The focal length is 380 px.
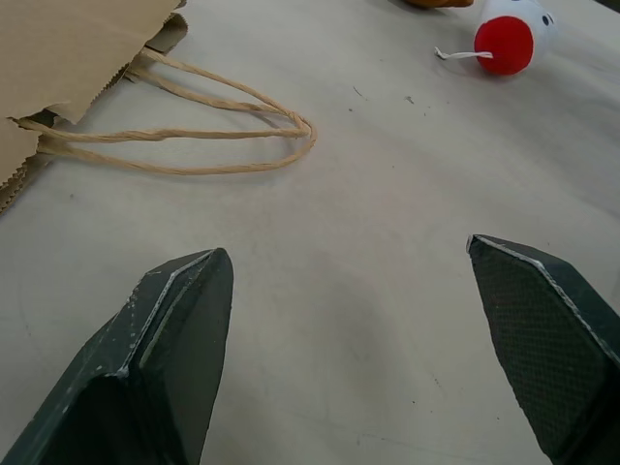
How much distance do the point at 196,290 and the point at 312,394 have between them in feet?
0.20

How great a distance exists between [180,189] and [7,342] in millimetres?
73

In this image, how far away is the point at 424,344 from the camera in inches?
5.29

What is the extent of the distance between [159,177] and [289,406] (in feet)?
0.32

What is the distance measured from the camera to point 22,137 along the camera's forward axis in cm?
13.3

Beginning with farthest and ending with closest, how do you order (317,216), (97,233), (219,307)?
(317,216)
(97,233)
(219,307)

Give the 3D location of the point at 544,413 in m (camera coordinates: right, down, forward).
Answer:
(0.043, 0.033, 0.069)

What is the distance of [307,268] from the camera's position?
0.467 ft

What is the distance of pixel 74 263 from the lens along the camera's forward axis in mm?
119

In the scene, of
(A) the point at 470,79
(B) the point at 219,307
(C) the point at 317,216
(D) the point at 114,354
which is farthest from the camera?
(A) the point at 470,79

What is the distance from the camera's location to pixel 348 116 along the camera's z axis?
8.23 inches

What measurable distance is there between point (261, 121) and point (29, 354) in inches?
5.19

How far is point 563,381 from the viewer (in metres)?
0.06

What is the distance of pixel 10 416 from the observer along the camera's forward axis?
93 mm

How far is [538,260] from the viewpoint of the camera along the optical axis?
75mm

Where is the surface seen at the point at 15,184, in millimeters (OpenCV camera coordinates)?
(-101, -17, 129)

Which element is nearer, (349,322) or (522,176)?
(349,322)

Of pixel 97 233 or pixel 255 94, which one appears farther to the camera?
pixel 255 94

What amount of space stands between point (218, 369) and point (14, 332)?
65 millimetres

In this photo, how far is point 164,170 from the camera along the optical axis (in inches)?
5.90

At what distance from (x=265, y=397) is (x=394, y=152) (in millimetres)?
139

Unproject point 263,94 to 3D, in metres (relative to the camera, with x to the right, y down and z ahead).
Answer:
(-0.025, -0.073, 0.200)
